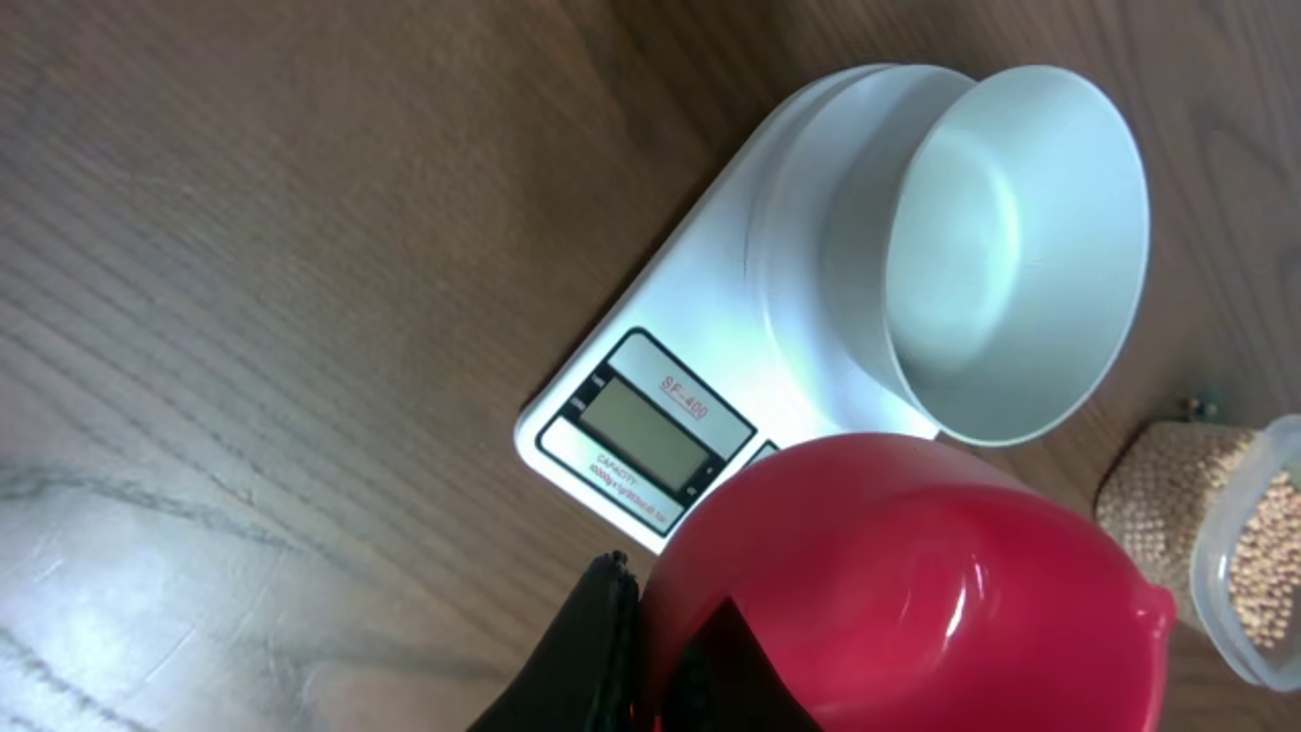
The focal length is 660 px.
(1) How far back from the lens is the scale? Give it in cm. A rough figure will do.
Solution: 24 cm
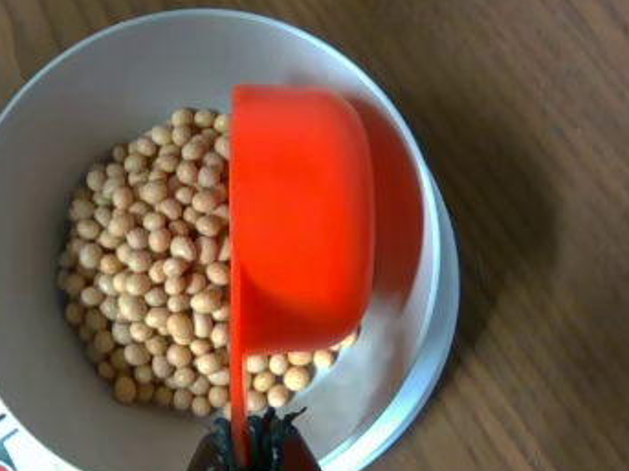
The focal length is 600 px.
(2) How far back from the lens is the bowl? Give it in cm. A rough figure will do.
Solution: 16 cm
